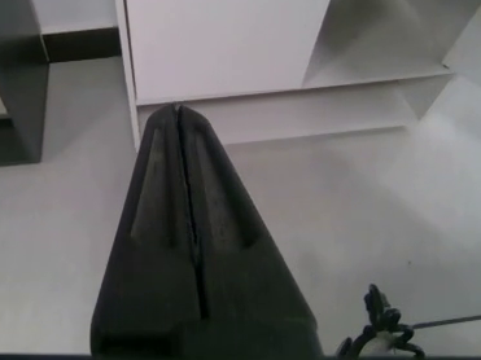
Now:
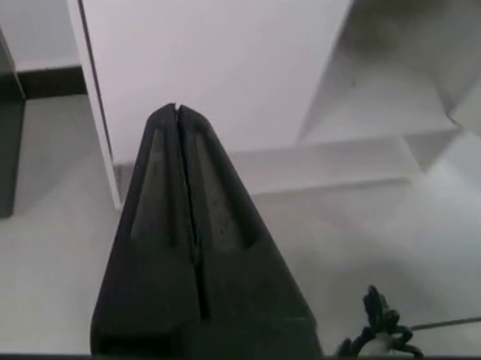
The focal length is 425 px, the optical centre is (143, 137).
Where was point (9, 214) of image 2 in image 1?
[39, 161]
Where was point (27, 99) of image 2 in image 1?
[51, 62]
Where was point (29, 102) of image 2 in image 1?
[53, 66]
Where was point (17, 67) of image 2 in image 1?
[43, 29]
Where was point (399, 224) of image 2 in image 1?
[397, 166]
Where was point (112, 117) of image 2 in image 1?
[138, 57]
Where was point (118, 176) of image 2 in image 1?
[140, 122]
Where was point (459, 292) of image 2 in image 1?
[451, 222]
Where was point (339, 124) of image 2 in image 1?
[340, 71]
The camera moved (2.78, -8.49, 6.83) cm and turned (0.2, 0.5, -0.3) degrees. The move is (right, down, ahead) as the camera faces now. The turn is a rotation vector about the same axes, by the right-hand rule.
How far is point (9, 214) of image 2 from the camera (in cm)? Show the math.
Match in image 1: (39, 161)
Lens distortion: small
Without the rotation = (39, 161) rotated by (-0.2, -0.5, 0.3) degrees = (35, 162)
Shift in y = 162 - 214 = -52 px
Pixels from centre = 162 - 137 = 25 px
Depth = (focal length × move down - pixels from centre × move ahead) / shift = (425 × (-8.49) - 25 × 6.83) / (-52) = (-3608.25 - 170.75) / (-52) = -3779 / (-52) = 72.7 cm
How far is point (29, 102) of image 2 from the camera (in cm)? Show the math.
Match in image 1: (53, 66)
Lens distortion: small
Without the rotation = (53, 66) rotated by (-0.2, -0.5, 0.3) degrees = (50, 67)
Shift in y = 67 - 102 = -35 px
Pixels from centre = 67 - 137 = -70 px
Depth = (focal length × move down - pixels from centre × move ahead) / shift = (425 × (-8.49) - (-70) × 6.83) / (-35) = (-3608.25 - (-478.1)) / (-35) = -3130.15 / (-35) = 89.4 cm
